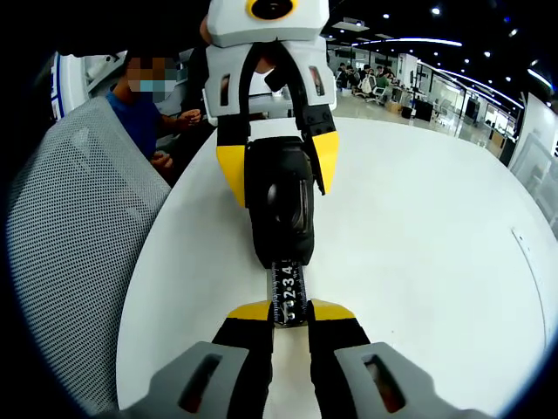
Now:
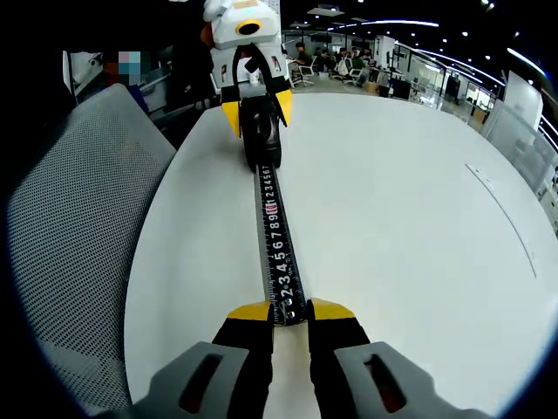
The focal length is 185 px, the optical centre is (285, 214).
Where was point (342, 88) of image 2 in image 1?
[365, 107]
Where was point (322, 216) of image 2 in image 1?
hidden
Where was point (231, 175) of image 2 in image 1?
[233, 263]
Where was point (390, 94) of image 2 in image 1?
[412, 116]
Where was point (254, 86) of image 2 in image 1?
[277, 100]
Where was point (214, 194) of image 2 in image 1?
[208, 295]
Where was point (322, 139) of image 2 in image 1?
[366, 202]
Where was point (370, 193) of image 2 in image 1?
[425, 312]
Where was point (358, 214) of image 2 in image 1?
[406, 351]
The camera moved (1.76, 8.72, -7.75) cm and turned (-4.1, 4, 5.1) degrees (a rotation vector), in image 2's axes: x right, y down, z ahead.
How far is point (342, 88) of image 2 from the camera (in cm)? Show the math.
Same point in image 1: (365, 107)
Lens distortion: too large to triangulate
Depth by eye ≈ 314.0 cm
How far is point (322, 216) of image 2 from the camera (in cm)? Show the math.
Same point in image 1: hidden, so can't triangulate
Depth by eye ≈ 17.9 cm
